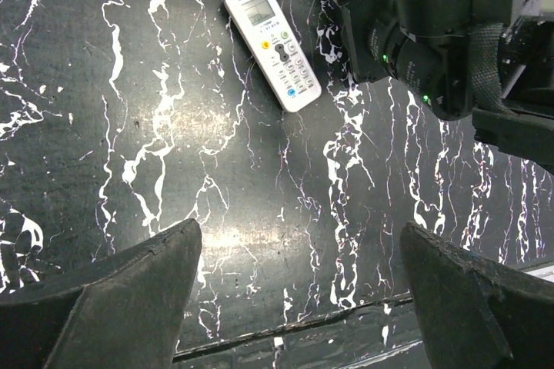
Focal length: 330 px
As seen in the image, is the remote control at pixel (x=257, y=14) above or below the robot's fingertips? above
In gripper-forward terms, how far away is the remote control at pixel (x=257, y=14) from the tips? roughly 25.7cm
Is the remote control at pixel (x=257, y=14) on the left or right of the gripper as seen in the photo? left
